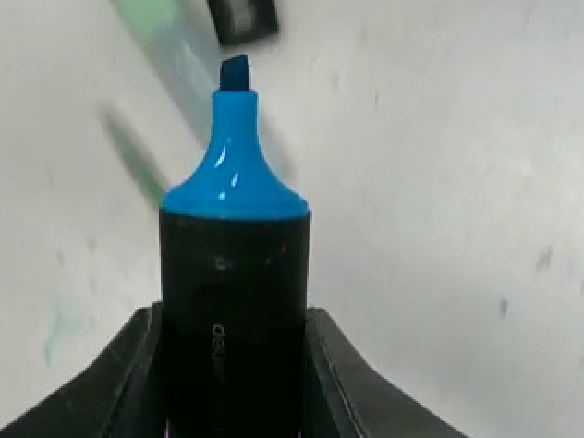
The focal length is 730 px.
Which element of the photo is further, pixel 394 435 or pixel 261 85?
pixel 261 85

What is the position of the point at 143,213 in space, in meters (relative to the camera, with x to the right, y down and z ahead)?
(-0.059, -0.002, 0.287)

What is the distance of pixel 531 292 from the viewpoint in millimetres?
253

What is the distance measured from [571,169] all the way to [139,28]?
0.168 m

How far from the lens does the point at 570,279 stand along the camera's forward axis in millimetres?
250

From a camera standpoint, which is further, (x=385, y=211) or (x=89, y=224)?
(x=89, y=224)

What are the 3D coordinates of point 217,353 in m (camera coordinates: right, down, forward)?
(-0.013, 0.023, 0.123)

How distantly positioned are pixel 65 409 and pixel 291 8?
0.215 m

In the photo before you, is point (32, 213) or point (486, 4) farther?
point (32, 213)

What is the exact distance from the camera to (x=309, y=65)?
0.274 m

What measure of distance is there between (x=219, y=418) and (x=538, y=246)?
162 millimetres

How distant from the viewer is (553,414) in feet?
0.819

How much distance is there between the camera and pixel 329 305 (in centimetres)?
26.8

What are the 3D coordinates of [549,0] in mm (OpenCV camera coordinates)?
(88, -75, 255)

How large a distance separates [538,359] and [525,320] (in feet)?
0.044

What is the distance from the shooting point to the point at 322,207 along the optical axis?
0.270m

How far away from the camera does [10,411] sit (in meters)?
0.297

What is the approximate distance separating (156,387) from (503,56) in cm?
19.3

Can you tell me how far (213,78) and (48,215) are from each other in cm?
9.0

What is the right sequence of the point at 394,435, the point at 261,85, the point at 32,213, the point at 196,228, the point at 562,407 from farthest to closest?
1. the point at 32,213
2. the point at 261,85
3. the point at 562,407
4. the point at 196,228
5. the point at 394,435

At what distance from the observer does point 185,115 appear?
0.931 ft

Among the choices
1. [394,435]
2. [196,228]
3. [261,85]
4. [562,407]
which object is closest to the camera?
[394,435]

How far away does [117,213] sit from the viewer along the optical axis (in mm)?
289
